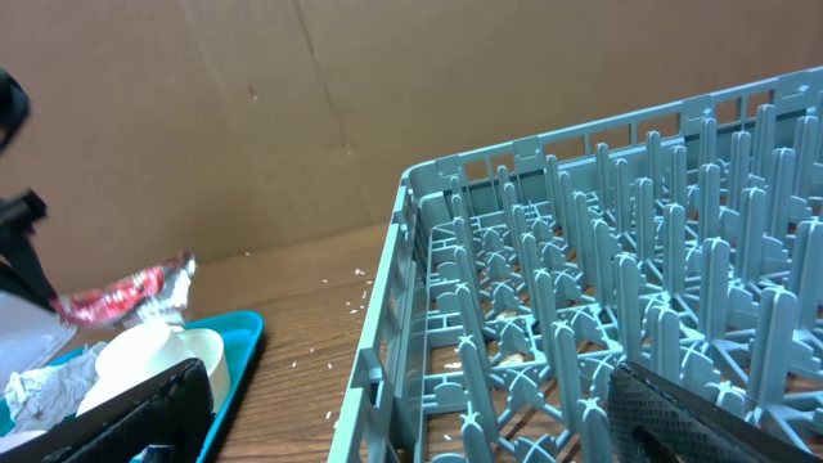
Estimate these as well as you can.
Prompt: How far do the fingertips need to slide left or right to match up with the teal tray located at <238, 326>?
A. left: 20 cm
B. right: 20 cm
Response: A

Prompt: Moving forward 80 cm along where it's aimed, does the hand stay short of the teal tray located at <238, 326>?
A. No
B. Yes
Response: A

